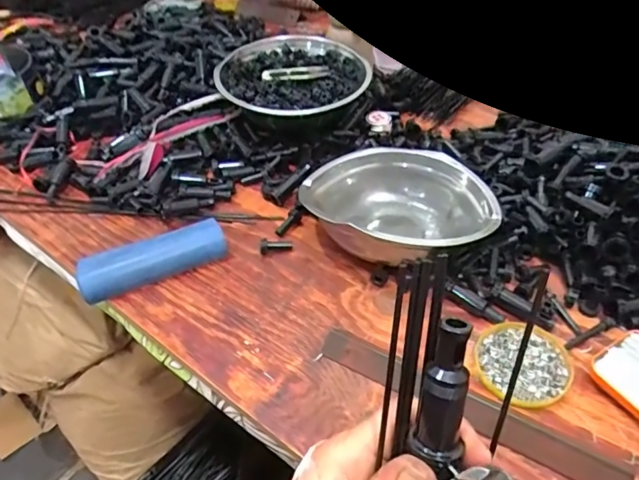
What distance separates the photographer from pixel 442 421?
21.7 cm

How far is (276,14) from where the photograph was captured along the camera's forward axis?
3.542 feet

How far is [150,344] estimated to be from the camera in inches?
21.47

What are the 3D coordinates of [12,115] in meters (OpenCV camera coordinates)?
(-0.513, -0.208, 0.837)

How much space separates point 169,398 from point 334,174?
62.5 cm

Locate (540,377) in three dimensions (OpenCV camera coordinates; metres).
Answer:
(0.201, 0.125, 0.456)

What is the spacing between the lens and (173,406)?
1.011 m

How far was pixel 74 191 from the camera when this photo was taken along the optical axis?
2.315ft

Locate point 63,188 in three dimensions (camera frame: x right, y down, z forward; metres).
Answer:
(-0.364, -0.073, 0.711)

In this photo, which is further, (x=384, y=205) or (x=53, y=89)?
(x=53, y=89)

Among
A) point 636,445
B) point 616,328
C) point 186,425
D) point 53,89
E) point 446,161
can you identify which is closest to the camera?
point 636,445

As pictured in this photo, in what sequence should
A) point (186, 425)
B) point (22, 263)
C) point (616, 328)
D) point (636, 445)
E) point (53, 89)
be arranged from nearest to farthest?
point (636, 445), point (616, 328), point (53, 89), point (22, 263), point (186, 425)

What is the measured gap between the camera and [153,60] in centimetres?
84.5

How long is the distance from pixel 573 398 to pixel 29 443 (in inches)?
50.57

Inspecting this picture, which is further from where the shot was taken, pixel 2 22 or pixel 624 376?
pixel 2 22

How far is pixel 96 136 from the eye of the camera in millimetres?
804

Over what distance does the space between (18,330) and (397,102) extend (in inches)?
31.34

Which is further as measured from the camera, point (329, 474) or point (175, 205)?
point (175, 205)

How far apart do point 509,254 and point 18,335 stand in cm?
87.4

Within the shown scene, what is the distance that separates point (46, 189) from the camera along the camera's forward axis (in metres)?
0.693

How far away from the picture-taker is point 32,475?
1.220 meters

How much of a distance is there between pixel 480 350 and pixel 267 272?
0.245 meters

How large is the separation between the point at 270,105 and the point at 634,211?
18.63 inches
